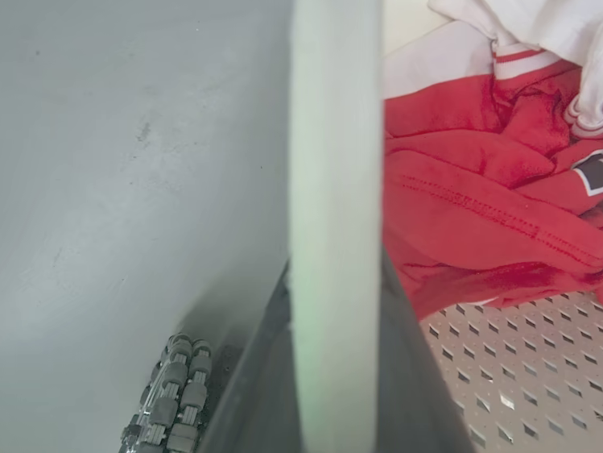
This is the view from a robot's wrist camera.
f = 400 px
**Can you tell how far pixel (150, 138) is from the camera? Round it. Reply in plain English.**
Looks like 43 centimetres.

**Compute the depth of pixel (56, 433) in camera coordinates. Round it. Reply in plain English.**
I'd estimate 46 centimetres.

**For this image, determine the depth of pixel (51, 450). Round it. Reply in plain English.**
Approximately 46 centimetres.

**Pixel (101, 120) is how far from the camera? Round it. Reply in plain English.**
The camera is 42 centimetres from pixel (101, 120).

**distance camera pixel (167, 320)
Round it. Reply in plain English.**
Close to 46 centimetres.

